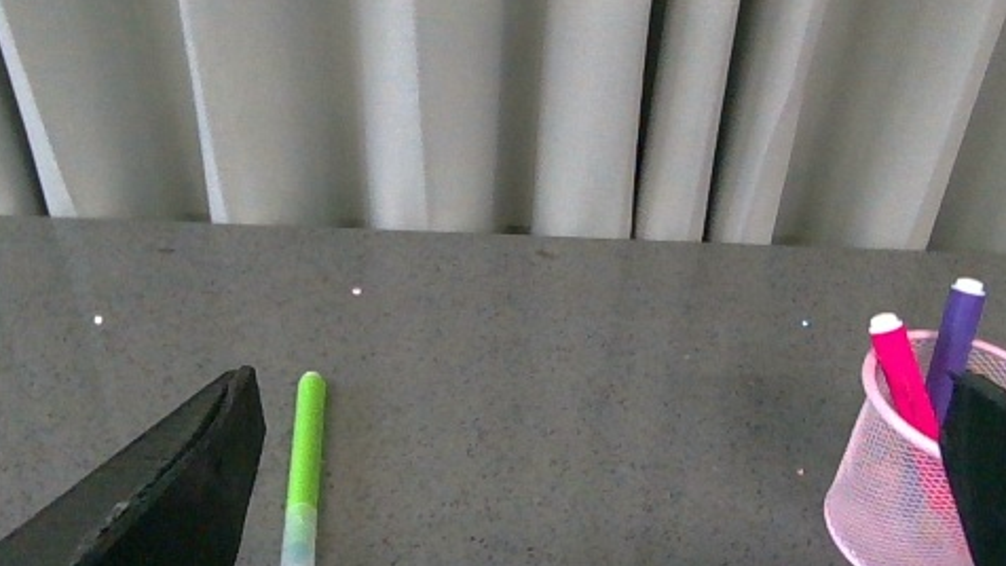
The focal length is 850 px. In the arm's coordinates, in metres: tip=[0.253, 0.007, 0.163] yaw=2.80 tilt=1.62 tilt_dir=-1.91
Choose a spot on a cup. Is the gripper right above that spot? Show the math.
Cup: pixel (909, 501)
Where the gripper would land: below the image
Error right in the image ≈ 0.171 m
Error up in the image ≈ 0.196 m
Image right, in the arm's axes = (cos(yaw), sin(yaw)) = (cos(2.80), sin(2.80)) = (-0.942, 0.335)
Image up, in the arm's axes = (-sin(yaw), cos(yaw)) = (-0.335, -0.942)
Move = error right · image right + error up · image up = 0.171 · (-0.942, 0.335) + 0.196 · (-0.335, -0.942) = (-0.227, -0.127) m
New position = tip + move = (0.253, 0.007) + (-0.227, -0.127) = (0.026, -0.120) m
Length of the move = √((-0.227)² + (-0.127)²) = 0.260 m
Lined up (within 0.02 m)? 0.260 ≥ 0.02, so no
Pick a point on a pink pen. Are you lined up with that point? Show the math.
Pink pen: pixel (899, 374)
Where the gripper would land: below the image
Error right in the image ≈ 0.161 m
Error up in the image ≈ 0.214 m
Image right, in the arm's axes = (cos(yaw), sin(yaw)) = (cos(2.80), sin(2.80)) = (-0.942, 0.335)
Image up, in the arm's axes = (-sin(yaw), cos(yaw)) = (-0.335, -0.942)
Move = error right · image right + error up · image up = 0.161 · (-0.942, 0.335) + 0.214 · (-0.335, -0.942) = (-0.223, -0.148) m
New position = tip + move = (0.253, 0.007) + (-0.223, -0.148) = (0.030, -0.141) m
Length of the move = √((-0.223)² + (-0.148)²) = 0.268 m
Lined up (within 0.02 m)? 0.268 ≥ 0.02, so no
